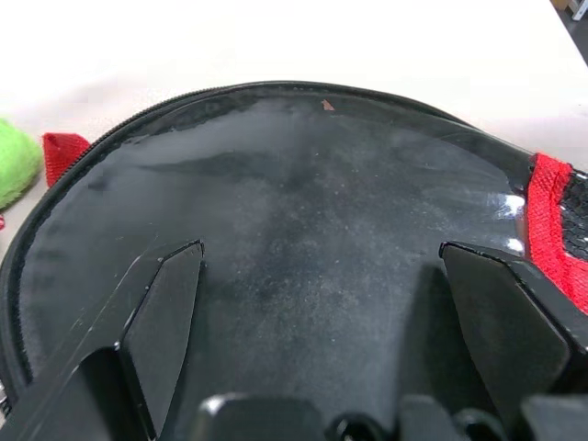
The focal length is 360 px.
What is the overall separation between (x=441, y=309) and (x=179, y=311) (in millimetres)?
69

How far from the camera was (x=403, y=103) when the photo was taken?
0.150 meters

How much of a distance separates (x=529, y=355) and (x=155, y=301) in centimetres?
7.0

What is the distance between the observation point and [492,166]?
126mm

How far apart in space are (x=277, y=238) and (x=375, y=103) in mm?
77

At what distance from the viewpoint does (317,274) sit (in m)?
0.107

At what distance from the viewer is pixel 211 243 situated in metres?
0.114

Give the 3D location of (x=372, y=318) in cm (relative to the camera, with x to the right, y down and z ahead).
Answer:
(2.1, 2.6, 9.9)

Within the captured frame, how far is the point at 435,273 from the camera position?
10.7 centimetres

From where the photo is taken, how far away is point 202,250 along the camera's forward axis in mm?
109

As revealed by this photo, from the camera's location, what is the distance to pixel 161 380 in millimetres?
71

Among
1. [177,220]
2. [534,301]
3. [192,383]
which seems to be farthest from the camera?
[177,220]

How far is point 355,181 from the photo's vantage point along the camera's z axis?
12.7cm

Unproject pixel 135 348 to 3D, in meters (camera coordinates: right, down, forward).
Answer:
(-0.027, 0.021, 0.060)

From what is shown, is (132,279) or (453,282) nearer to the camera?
(132,279)

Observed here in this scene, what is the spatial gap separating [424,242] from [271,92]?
9.1 cm

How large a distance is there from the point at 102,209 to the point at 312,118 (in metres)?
0.086

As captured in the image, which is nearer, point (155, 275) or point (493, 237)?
point (155, 275)

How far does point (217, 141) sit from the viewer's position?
5.50 inches

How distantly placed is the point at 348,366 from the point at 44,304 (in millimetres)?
86

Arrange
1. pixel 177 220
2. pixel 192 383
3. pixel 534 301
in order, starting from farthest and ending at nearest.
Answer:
pixel 177 220 → pixel 192 383 → pixel 534 301

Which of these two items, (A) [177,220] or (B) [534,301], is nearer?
(B) [534,301]

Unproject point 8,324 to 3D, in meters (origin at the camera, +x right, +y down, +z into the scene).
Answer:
(-0.077, 0.027, 0.096)
